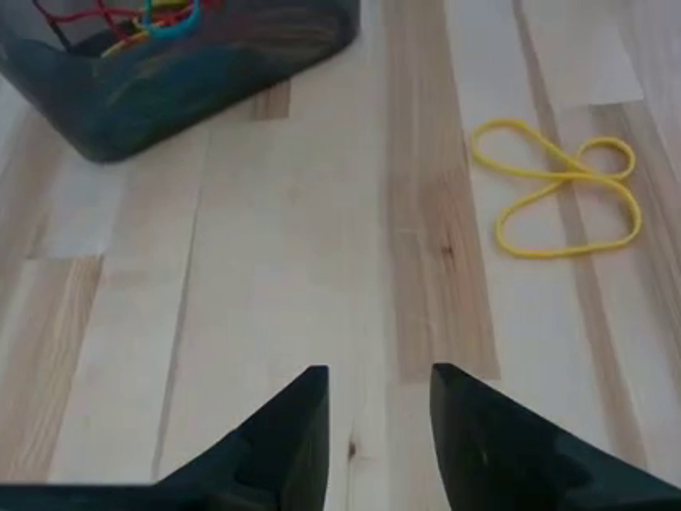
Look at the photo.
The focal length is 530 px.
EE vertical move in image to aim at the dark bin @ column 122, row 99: up
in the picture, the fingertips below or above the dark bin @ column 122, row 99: below
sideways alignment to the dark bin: 12 centimeters left
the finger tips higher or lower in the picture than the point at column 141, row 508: higher
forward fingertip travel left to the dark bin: 18 centimeters
